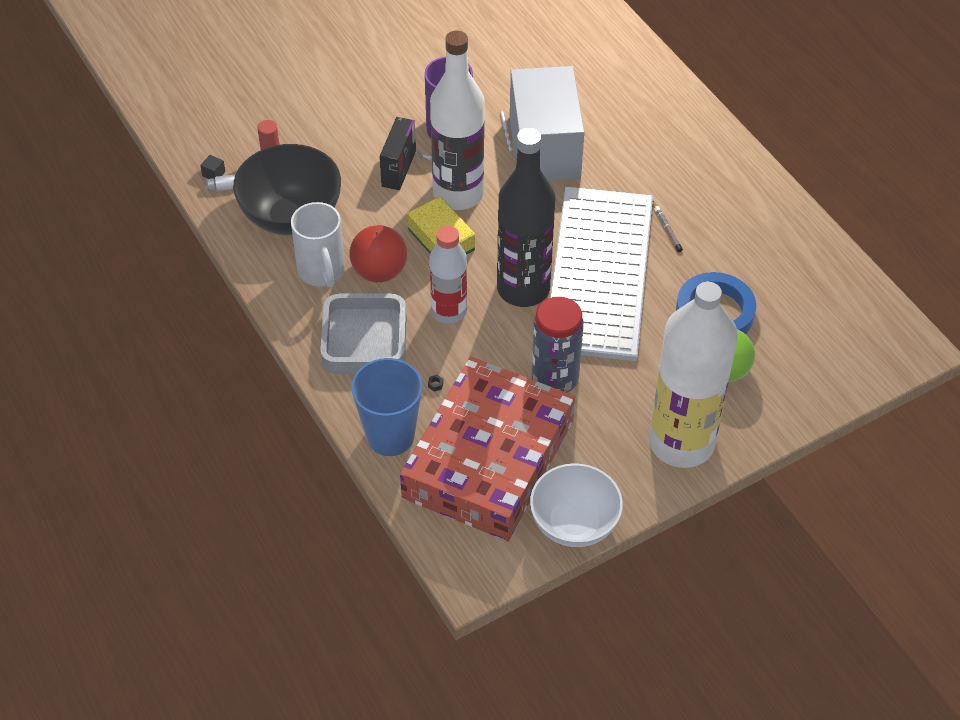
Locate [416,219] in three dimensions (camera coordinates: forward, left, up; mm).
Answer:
(2378, 91, 202)

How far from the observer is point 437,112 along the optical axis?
7.534 feet

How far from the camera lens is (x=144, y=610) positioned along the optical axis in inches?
115.86

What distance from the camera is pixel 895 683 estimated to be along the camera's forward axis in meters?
2.862

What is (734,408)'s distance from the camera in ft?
7.301

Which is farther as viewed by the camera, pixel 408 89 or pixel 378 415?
pixel 408 89

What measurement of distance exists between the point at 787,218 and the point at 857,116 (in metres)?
1.360

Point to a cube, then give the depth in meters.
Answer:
[212, 167], 2.455 meters

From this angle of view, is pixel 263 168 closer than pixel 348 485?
Yes

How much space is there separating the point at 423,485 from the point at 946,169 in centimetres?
194.2

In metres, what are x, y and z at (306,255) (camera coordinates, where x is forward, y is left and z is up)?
(2.301, 0.241, 0.145)

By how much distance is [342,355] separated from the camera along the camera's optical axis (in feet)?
7.458

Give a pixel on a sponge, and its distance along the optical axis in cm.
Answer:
(435, 218), 237.9 cm

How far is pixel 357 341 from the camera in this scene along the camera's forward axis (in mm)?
2288

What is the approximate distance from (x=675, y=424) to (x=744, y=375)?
0.178 meters

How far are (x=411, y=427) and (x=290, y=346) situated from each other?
0.823 feet

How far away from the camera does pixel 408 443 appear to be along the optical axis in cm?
217.0

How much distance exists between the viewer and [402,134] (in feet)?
7.998

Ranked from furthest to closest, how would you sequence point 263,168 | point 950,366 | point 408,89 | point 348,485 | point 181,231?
point 181,231 → point 348,485 → point 408,89 → point 263,168 → point 950,366
